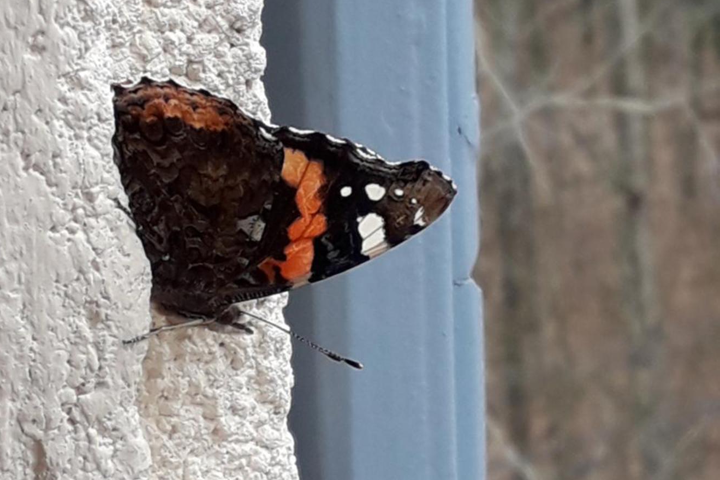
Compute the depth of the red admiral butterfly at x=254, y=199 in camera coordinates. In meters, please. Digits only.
0.209
